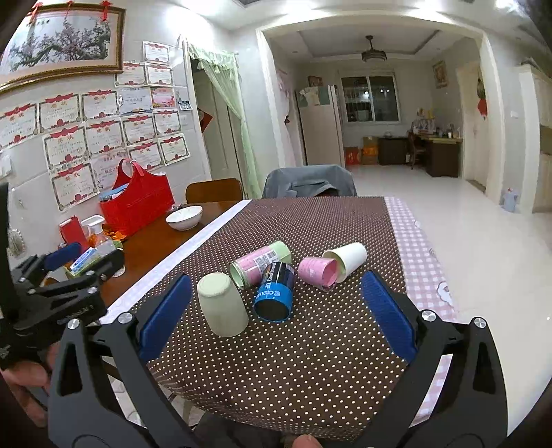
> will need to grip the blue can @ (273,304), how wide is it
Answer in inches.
2.4 inches
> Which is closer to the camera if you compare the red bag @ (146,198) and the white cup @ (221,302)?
The white cup
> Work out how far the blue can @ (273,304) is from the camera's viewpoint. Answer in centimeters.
34.0 centimeters
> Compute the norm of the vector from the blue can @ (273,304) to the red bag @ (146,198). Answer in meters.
0.965 meters
